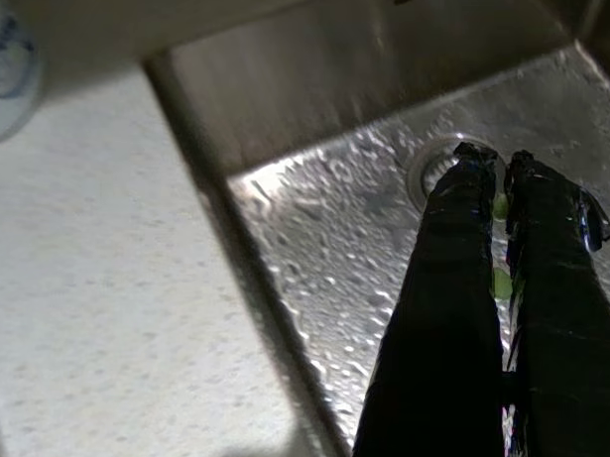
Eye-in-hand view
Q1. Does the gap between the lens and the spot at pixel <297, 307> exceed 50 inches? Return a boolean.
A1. false

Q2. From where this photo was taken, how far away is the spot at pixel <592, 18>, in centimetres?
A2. 70.4 centimetres

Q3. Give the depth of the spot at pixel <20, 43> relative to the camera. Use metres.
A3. 0.483 metres

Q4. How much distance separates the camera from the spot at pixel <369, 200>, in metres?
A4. 0.689 metres

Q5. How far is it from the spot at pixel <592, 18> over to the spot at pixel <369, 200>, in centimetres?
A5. 34.1 centimetres

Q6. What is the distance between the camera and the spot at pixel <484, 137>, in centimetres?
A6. 71.2 centimetres

